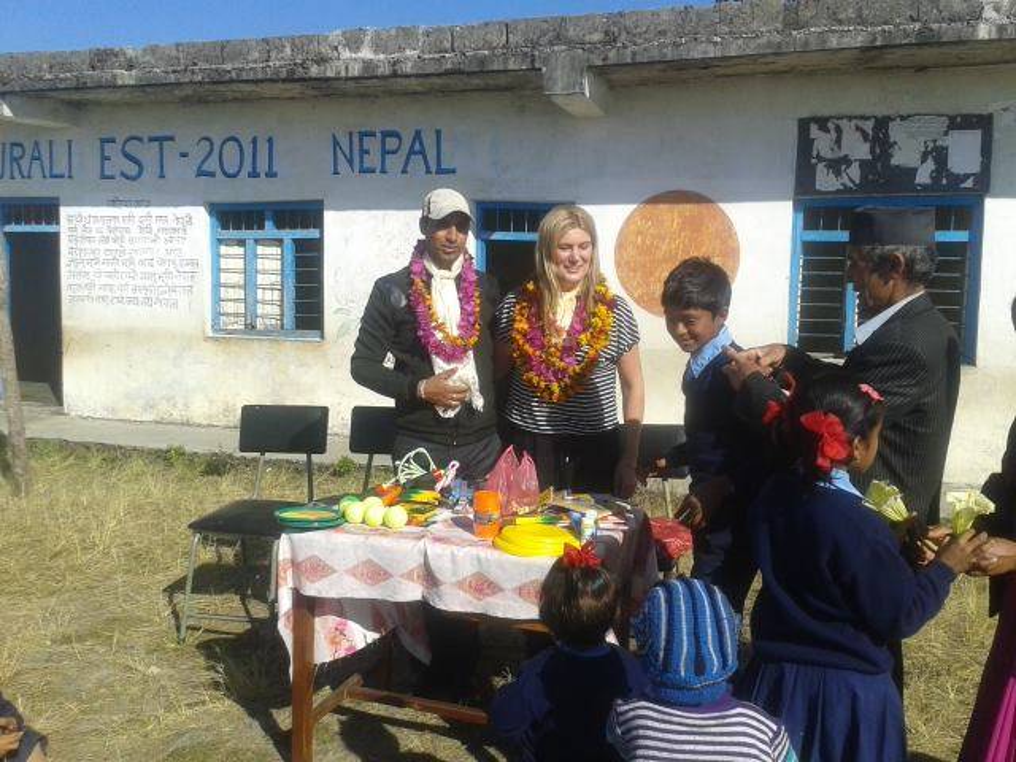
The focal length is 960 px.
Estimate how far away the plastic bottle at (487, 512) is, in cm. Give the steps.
Edges: (487, 489), (487, 541)
Physical size ≈ 16.8 cm
Size in the image = 541 - 489 = 52 px
Depth = focal length · physical size / size in the image = 960 · 16.8 / 52 = 310.2 cm
